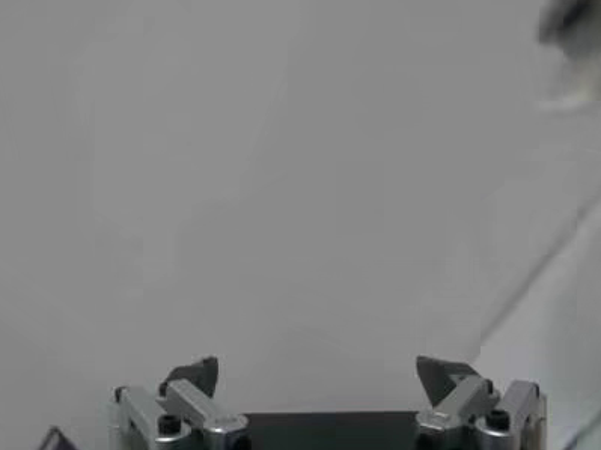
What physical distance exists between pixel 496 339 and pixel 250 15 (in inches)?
20.90

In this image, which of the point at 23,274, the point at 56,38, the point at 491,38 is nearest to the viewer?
the point at 491,38

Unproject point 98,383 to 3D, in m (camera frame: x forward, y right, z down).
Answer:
(0.773, -0.324, 0.254)

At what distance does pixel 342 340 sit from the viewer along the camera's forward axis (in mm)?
714

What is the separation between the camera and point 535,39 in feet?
2.034

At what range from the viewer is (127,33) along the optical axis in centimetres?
66.1

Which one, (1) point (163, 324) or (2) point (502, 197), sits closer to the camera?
(2) point (502, 197)

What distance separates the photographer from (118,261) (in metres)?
0.732

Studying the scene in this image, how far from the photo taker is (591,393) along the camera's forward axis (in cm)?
43.2

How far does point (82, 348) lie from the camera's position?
2.512 feet

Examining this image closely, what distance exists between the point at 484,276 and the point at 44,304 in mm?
660

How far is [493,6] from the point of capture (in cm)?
61.9

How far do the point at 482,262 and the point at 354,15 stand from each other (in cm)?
36.3

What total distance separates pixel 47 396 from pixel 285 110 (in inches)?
23.64

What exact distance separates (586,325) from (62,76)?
71.6cm

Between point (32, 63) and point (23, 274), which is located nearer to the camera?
point (32, 63)

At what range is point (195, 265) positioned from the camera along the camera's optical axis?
719 millimetres

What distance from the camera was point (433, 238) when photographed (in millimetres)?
674

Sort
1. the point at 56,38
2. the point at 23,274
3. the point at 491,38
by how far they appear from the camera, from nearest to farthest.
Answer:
the point at 491,38 → the point at 56,38 → the point at 23,274

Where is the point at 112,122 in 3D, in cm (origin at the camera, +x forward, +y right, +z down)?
(68.8, -26.2, -14.1)

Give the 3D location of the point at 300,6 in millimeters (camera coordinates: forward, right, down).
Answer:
(639, 0, -275)

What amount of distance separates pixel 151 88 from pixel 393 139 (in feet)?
1.090

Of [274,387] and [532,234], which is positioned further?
[274,387]
